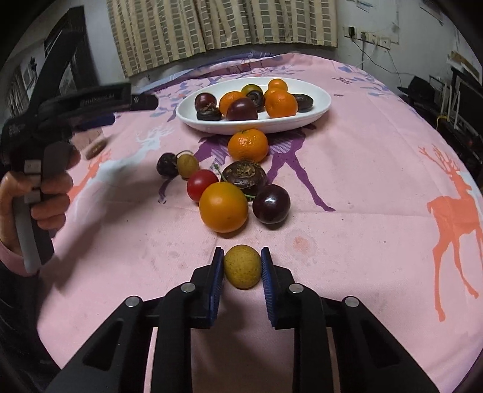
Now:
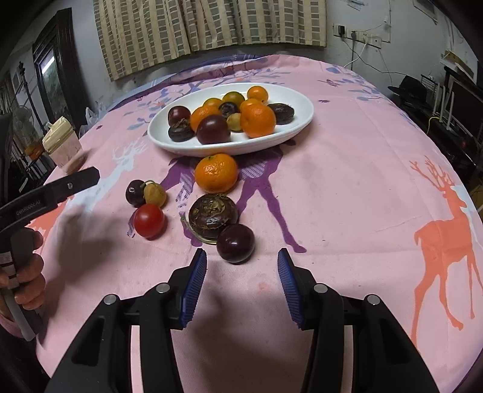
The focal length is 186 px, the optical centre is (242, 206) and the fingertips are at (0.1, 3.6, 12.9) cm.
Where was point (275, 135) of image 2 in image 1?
[301, 116]
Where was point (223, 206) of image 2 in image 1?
[254, 172]
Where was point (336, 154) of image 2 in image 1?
[352, 137]
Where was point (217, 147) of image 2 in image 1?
[249, 124]
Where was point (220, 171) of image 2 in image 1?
[254, 142]
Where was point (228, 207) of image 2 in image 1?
[258, 175]
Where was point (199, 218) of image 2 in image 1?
[230, 177]
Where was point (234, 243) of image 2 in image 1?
[272, 201]
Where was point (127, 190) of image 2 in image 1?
[159, 161]
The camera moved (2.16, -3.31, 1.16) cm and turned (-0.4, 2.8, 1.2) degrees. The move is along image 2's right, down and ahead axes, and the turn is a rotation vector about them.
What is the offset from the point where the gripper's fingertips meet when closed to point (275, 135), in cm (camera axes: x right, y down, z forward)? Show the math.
In image 1: (301, 116)
Lens distortion: too large to triangulate
Estimated depth ~ 17.9 cm
Right of the camera ~ 3.4 cm
Down from the camera ~ -7.2 cm
From the fingertips = (right, down, depth) - fingertips = (3.4, -7.2, 17.9) - (0.1, 3.6, 12.9) = (3.3, -10.8, 5.0) cm
Between the fingers? no
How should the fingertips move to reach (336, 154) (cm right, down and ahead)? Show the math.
In image 1: (352, 137)
Lens distortion: too large to triangulate
Estimated depth ~ 20.3 cm
Right of the camera ~ 11.5 cm
Down from the camera ~ -6.4 cm
From the fingertips = (right, down, depth) - fingertips = (11.5, -6.4, 20.3) - (0.1, 3.6, 12.9) = (11.4, -10.0, 7.4) cm
Between the fingers? no
